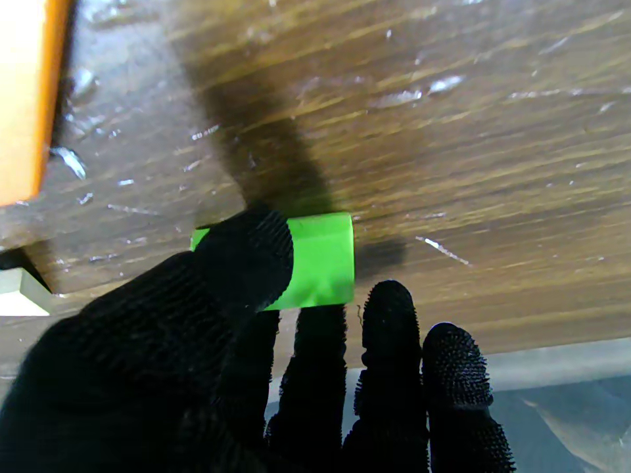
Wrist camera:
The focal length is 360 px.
Please report the distance between the lens and the spot at pixel column 402, row 195. Give it in cm. Just the number.

9.6

Hey, which is nearer the camera, the spot at pixel column 22, row 238 or the spot at pixel column 183, row 112?

spot at pixel column 183, row 112

Depth reading at the spot at pixel column 597, row 25, in cm? Just the number.

5.9

I'd like the distance from the camera to the spot at pixel column 77, row 186. Give it in cm. Just the number.

8.3

